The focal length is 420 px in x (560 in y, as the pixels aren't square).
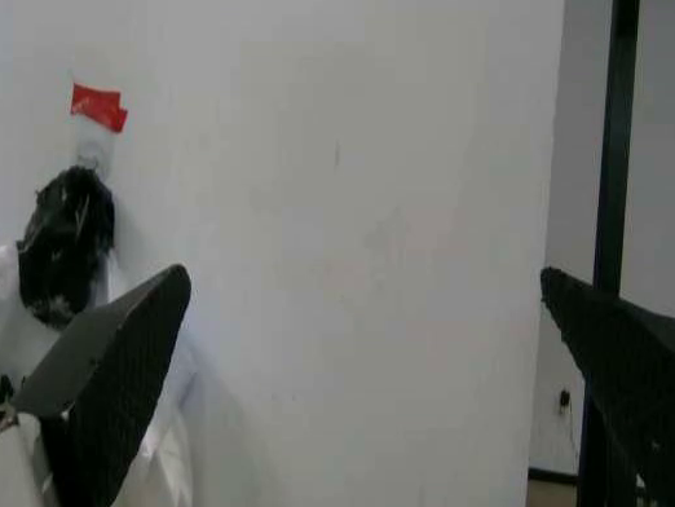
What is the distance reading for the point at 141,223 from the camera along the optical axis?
436 millimetres

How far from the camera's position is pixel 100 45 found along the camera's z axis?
448mm

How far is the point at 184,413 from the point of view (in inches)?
16.66

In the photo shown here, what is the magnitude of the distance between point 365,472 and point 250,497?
12.1 centimetres

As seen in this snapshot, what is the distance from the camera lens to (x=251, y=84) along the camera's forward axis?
1.514 ft

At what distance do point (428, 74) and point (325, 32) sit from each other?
0.12m

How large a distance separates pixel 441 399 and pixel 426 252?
4.71 inches

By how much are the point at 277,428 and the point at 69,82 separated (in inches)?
14.02

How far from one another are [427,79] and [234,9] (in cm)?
22.3

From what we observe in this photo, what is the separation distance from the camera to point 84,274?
15.33 inches

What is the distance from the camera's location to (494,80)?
1.607 ft

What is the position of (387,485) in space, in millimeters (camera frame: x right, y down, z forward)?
(53, 184, 440)

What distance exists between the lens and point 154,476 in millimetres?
336

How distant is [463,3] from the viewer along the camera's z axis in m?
0.49

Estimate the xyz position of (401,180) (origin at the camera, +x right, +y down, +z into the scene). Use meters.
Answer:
(0.071, -0.060, 0.470)

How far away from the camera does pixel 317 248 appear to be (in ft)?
1.49

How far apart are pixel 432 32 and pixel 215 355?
1.181 ft

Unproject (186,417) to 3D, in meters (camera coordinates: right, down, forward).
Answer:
(-0.155, 0.127, 0.423)
